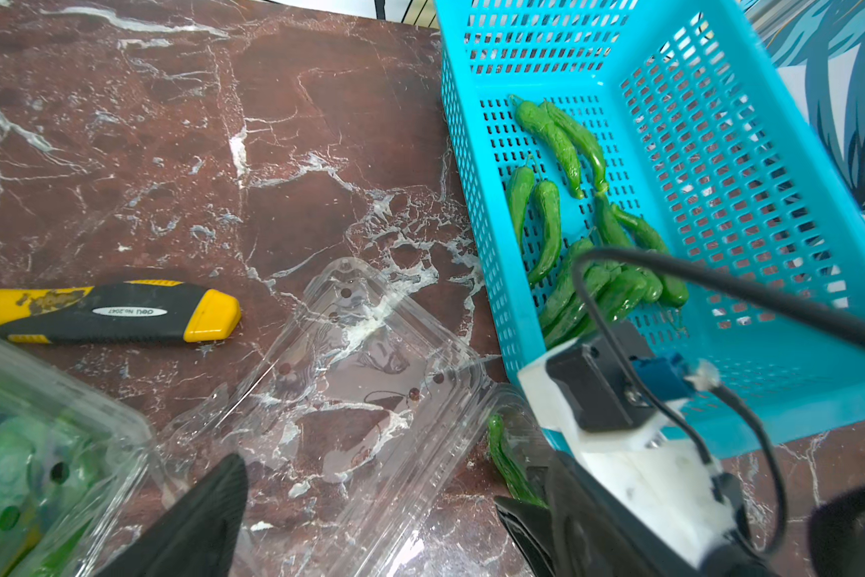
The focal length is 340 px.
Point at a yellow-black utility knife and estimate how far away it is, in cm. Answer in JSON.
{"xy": [141, 309], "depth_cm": 20.0}
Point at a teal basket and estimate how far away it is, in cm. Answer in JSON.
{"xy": [643, 54], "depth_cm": 33.8}
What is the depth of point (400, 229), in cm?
28.7
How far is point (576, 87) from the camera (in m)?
0.369
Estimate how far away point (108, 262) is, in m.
0.221
